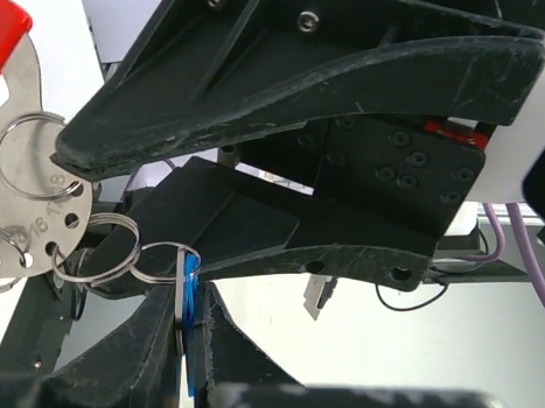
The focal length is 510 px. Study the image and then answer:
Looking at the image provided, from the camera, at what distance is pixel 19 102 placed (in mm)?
131

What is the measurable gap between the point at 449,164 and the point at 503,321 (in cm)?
295.0

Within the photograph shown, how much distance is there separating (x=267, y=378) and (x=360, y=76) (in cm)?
8.7

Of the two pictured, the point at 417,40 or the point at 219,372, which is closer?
the point at 219,372

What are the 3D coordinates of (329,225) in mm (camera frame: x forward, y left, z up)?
(185, -20, -8)

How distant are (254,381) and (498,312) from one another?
10.022 feet

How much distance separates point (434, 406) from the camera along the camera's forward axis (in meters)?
0.033

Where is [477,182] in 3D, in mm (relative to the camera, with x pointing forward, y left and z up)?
(187, -71, 7)

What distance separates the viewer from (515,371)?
2696mm

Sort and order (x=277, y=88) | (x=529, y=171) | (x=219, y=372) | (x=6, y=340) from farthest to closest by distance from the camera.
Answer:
1. (x=6, y=340)
2. (x=529, y=171)
3. (x=277, y=88)
4. (x=219, y=372)

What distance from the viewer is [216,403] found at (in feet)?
0.104

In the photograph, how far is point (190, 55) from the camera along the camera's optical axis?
145mm

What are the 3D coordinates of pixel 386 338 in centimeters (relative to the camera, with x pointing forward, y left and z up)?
(258.0, -56.4, -67.6)

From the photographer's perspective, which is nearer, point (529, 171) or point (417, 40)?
point (417, 40)

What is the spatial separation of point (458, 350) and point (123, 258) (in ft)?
9.159

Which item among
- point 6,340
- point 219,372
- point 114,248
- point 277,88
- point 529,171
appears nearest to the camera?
point 219,372

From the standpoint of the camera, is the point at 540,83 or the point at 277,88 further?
the point at 540,83

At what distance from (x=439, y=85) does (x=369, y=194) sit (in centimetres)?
5.7

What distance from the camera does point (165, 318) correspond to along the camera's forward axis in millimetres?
104

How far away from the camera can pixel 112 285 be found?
15.2 centimetres

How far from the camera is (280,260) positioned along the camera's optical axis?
0.580 ft

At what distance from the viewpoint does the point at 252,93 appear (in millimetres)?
136

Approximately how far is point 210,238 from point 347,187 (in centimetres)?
5.6
